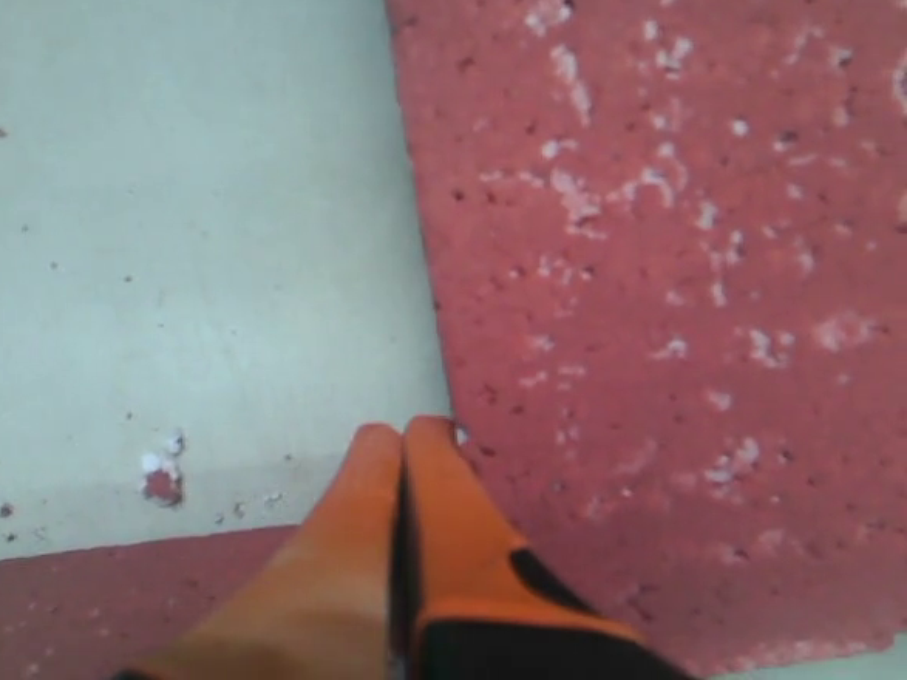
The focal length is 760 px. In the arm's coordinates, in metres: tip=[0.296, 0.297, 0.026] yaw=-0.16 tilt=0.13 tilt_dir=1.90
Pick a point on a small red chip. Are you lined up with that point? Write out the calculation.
Small red chip: pixel (163, 478)
Going straight down, the gripper lands at: (415, 396)
Gap right in the picture ≈ -0.053 m
Gap up in the picture ≈ -0.020 m
Picture right, in the arm's axes = (cos(yaw), sin(yaw)) = (cos(-0.16), sin(-0.16)) = (0.987, -0.159)
Picture up, in the arm's axes = (-sin(yaw), cos(yaw)) = (0.159, 0.987)
Move = gap right × picture right + gap up × picture up = -0.053 × (0.987, -0.159) + (-0.020) × (0.159, 0.987) = (-0.055, -0.011) m
New position = tip + move = (0.296, 0.297) + (-0.055, -0.011) = (0.241, 0.286) m
Distance to move = √((-0.055)² + (-0.011)²) = 0.056 m
Lined up (within 0.02 m)? 0.056 ≥ 0.02, so no
